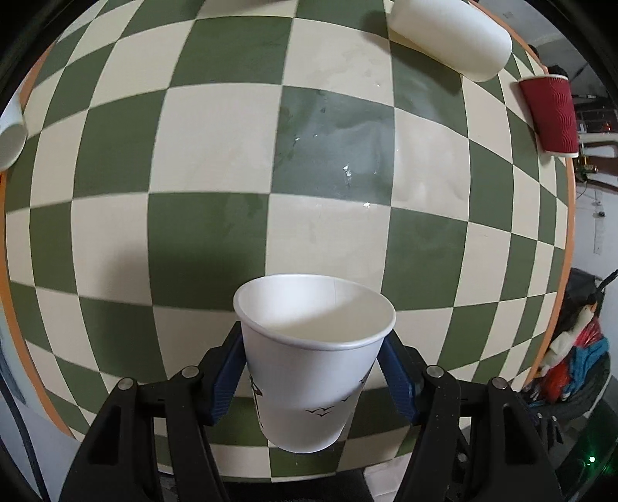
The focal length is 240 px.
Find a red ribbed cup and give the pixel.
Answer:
[550, 114]

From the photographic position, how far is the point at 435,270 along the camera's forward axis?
0.535 ft

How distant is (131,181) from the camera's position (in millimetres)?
113

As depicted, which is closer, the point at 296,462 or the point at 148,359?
the point at 148,359

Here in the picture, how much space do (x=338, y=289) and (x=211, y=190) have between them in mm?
92

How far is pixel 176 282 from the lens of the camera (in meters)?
0.131

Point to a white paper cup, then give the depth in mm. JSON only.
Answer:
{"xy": [309, 366], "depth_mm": 73}

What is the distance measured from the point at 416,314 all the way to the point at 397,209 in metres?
0.082

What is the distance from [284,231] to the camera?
0.138 m

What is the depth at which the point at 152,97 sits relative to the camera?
4.05 inches

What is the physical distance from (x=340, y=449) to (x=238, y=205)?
0.246m

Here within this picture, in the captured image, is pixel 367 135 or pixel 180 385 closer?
pixel 180 385

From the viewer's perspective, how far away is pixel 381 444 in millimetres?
200

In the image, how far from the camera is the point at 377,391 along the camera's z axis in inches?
6.99

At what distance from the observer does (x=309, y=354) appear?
7.2cm

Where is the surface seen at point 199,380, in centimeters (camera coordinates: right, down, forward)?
(-3.8, 4.1, 6.9)

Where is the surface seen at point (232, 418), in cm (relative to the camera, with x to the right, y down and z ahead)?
(-6.4, 12.9, 15.7)

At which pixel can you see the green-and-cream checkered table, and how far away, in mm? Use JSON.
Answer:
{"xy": [309, 154], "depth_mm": 131}

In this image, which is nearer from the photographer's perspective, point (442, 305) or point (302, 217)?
point (302, 217)

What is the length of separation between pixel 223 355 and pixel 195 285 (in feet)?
0.216
